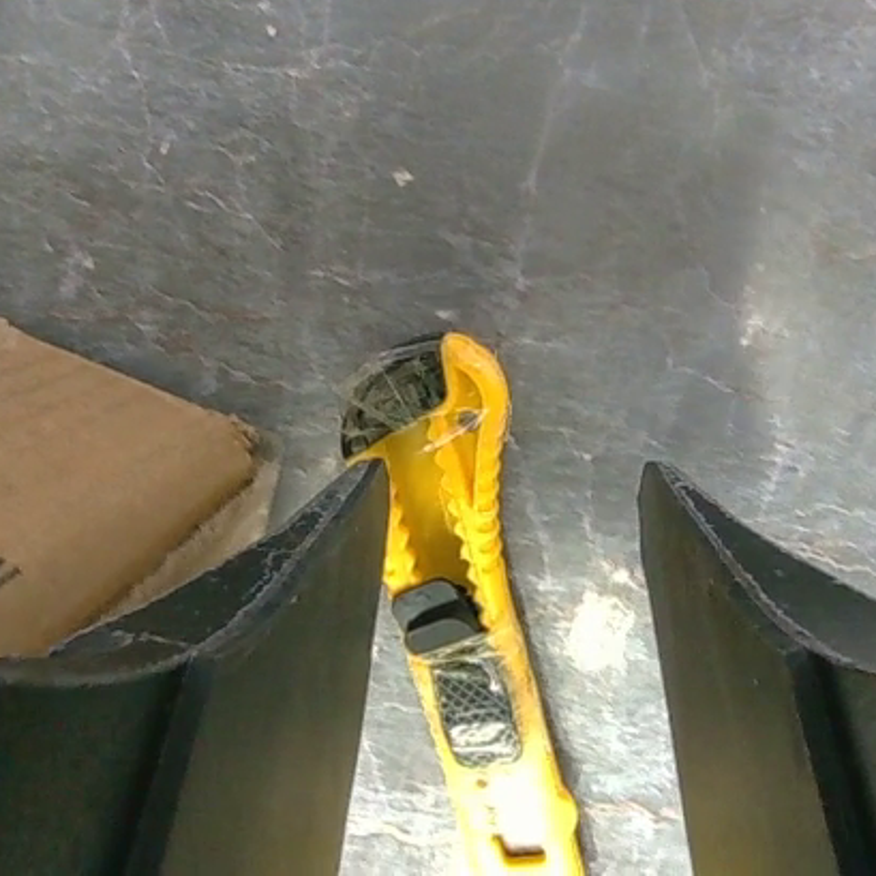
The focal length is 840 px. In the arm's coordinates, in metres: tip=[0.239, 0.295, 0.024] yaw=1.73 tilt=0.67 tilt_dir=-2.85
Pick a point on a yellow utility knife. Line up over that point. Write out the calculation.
Yellow utility knife: at (427, 414)
Spot straight below the gripper: (521, 459)
Offset right in the image ≈ -0.016 m
Offset up in the image ≈ 0.011 m
Image right, in the arm's axes = (cos(yaw), sin(yaw)) = (cos(1.73), sin(1.73)) = (-0.159, 0.987)
Image up, in the arm's axes = (-sin(yaw), cos(yaw)) = (-0.987, -0.159)
Move = offset right × image right + offset up × image up = -0.016 × (-0.159, 0.987) + 0.011 × (-0.987, -0.159) = (-0.008, -0.018) m
Goal = tip + move = (0.239, 0.295) + (-0.008, -0.018) = (0.231, 0.277) m
Length of the move = √((-0.008)² + (-0.018)²) = 0.01970 m
Lined up to begin with (within 0.02 m)? 0.01970 < 0.02, so yes
